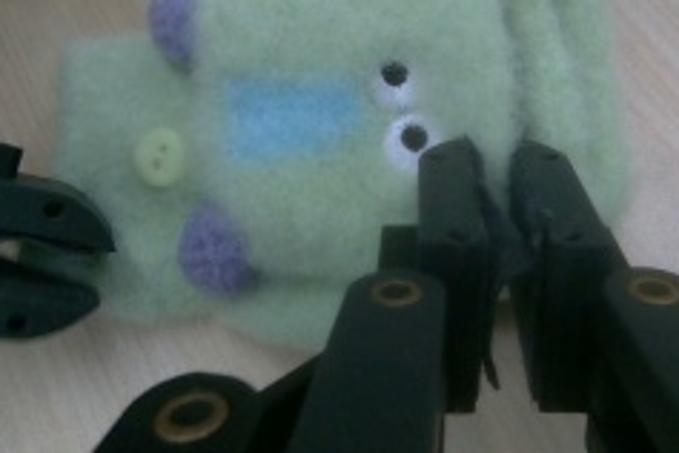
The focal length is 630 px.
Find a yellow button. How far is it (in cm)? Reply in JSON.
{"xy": [161, 144], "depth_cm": 12.0}
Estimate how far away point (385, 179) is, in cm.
9.2
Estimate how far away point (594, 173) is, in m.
0.114
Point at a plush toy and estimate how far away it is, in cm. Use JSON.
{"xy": [405, 35], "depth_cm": 9.2}
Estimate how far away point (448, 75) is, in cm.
9.0
